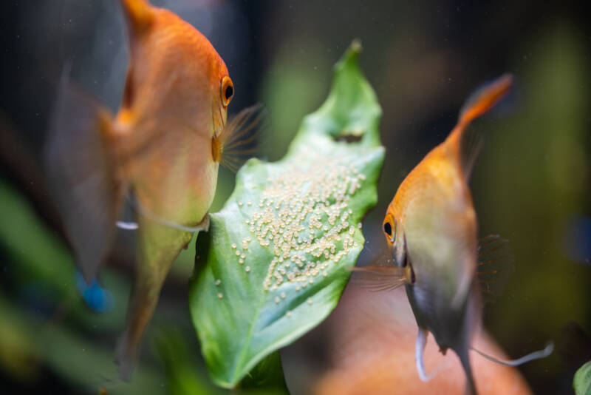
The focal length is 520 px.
Query: Please work out how wide the egg cluster is. I need it in mm.
Result: 26
Query: Along the viewing direction, how far away is the egg cluster, in mm?
Result: 133
Query: Figure out the length of the egg cluster. I need it in mm.
Result: 38
